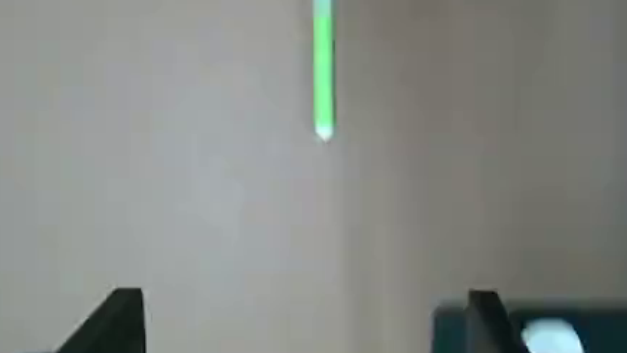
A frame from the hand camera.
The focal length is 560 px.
What forward advance puts the fingertips level with the pen at <322, 54> in inches? A rough figure will do. Digits only. 12
